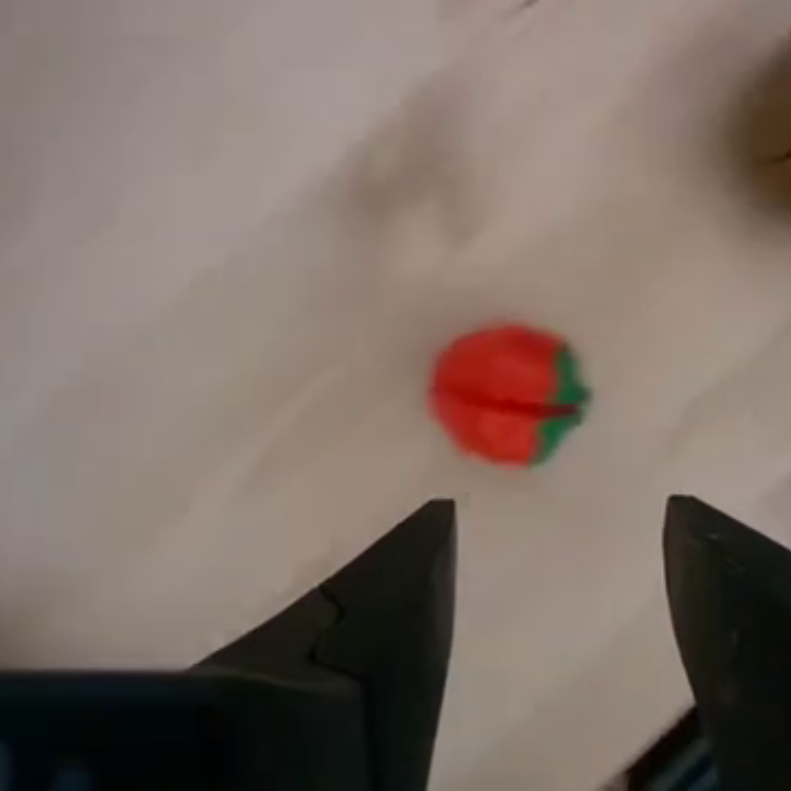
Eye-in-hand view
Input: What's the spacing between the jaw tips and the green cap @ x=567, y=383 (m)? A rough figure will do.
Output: 0.09 metres
